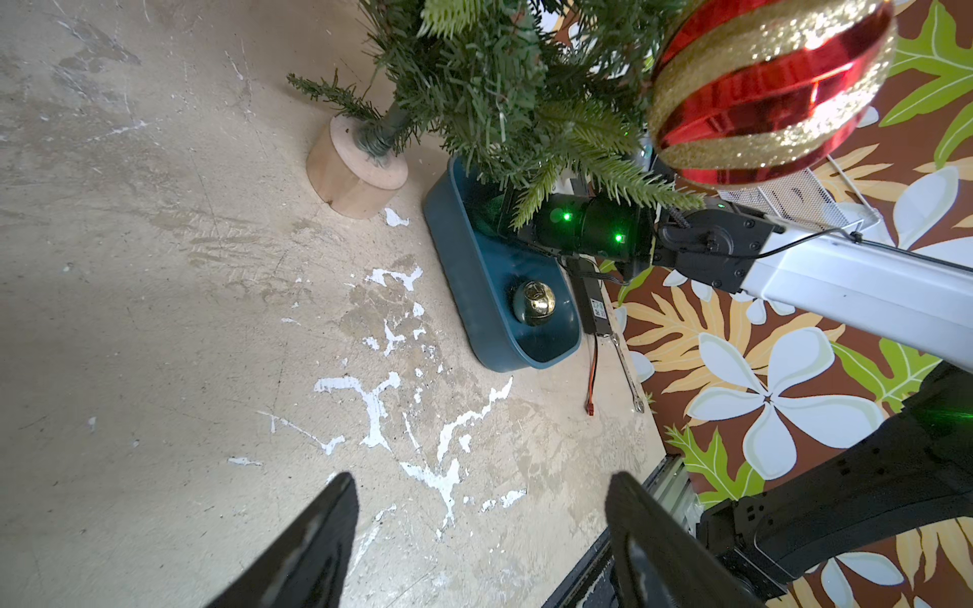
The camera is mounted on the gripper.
1. Suppose the planner flips the frame vertically. Which side, right or left, holds the striped ball?
[A] left
[B] right
[B] right
2. Would you agree or disagree with calling it a mistake to say the striped ball is left of the gripper from the camera's view?
[A] agree
[B] disagree
[A] agree
